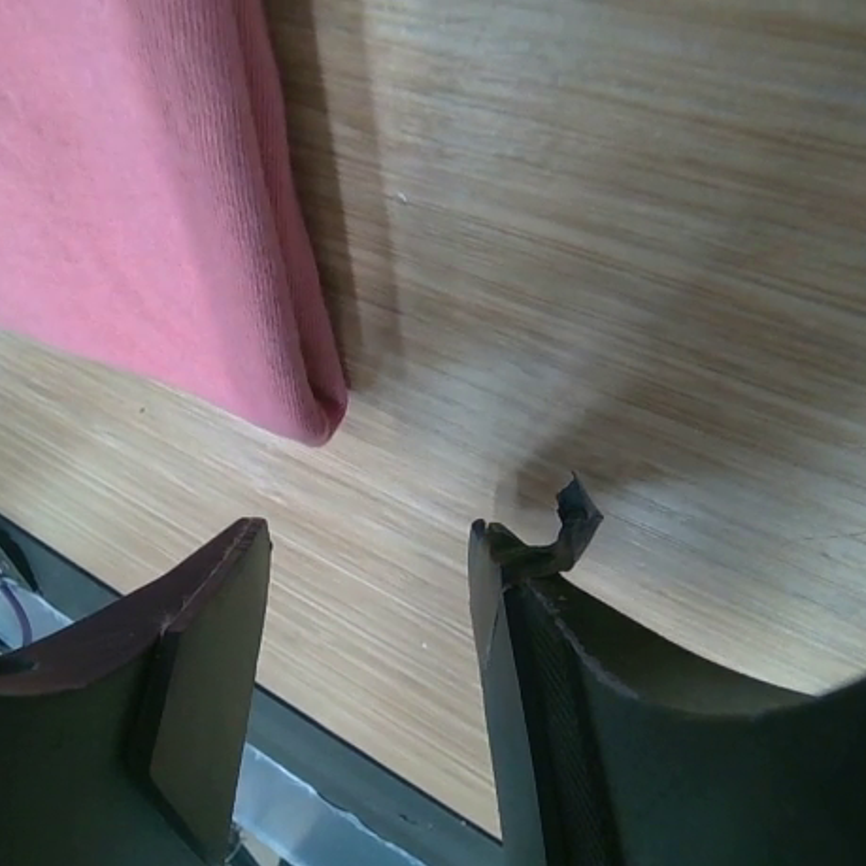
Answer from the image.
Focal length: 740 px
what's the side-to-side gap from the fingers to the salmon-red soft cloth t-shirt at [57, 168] 5.4 centimetres left
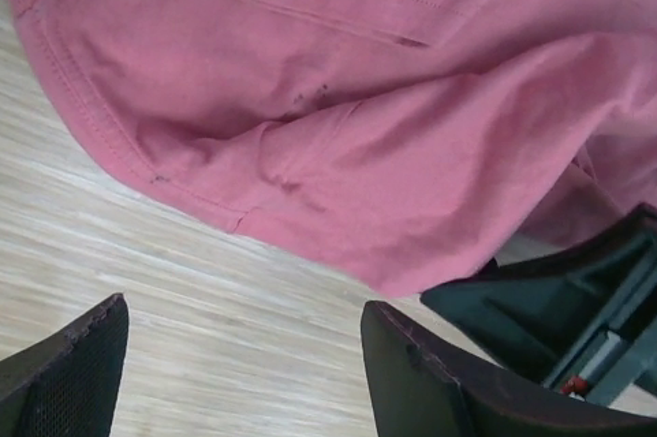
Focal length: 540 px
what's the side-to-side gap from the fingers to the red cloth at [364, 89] 5.2 centimetres right
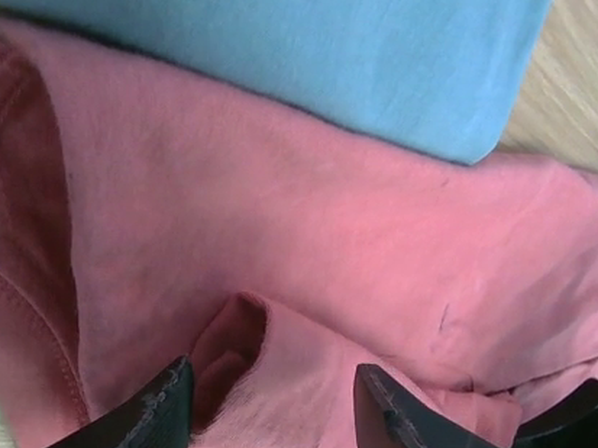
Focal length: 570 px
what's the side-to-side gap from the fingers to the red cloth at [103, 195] 3.0 centimetres left
